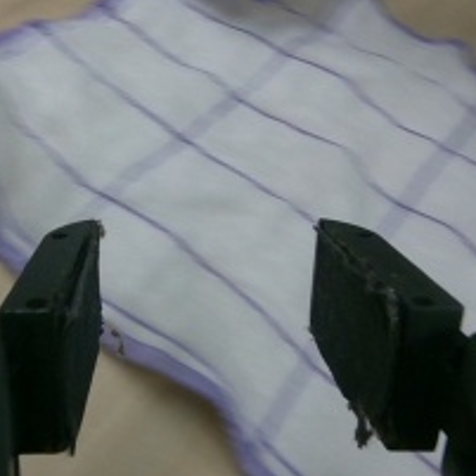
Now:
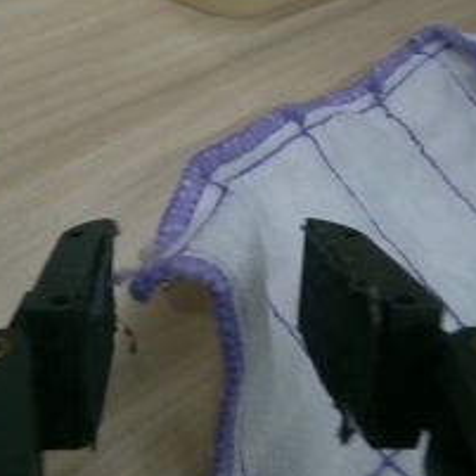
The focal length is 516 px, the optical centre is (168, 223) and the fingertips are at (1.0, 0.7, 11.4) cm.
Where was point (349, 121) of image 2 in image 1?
[87, 27]
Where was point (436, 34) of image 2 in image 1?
out of view
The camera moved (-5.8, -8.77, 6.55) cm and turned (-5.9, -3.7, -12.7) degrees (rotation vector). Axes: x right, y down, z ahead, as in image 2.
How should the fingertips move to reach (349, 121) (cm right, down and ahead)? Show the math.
Match in image 1: (87, 27)
Lens distortion: small
With the camera's turn undone = (87, 27) rotated by (5.9, 3.7, 12.7) degrees = (170, -45)
Disparity in x = 170 - 349 = -179 px
Pixels from centre = 170 - 168 = 2 px
Depth = (focal length · move right - pixels from centre · move ahead) / disparity = (516 · (-5.8) - 2 · 6.55) / (-179) = (-2992.8 - 13.1) / (-179) = -3005.9 / (-179) = 16.8 cm
Right of the camera = (x - centre x) · depth / focal length = (349 - 168) · 16.8 / 516 = 5.9 cm
Down from the camera = (y - centre y) · depth / focal length = (121 - 223) · 16.8 / 516 = -3.3 cm
Offset = (right, down, depth) - fingertips = (5.9, -3.3, 16.8) - (1.0, 0.7, 11.4) = (4.9, -4.0, 5.4) cm
Between the fingers? no
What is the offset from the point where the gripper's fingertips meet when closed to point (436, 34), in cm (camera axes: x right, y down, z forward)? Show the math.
Match in image 1: out of view, so can't triangulate
Depth ≈ 19.9 cm
Right of the camera ≈ 10.5 cm
Down from the camera ≈ -7.4 cm
Offset = (right, down, depth) - fingertips = (10.5, -7.4, 19.9) - (1.0, 0.7, 11.4) = (9.5, -8.1, 8.5) cm
Between the fingers? no
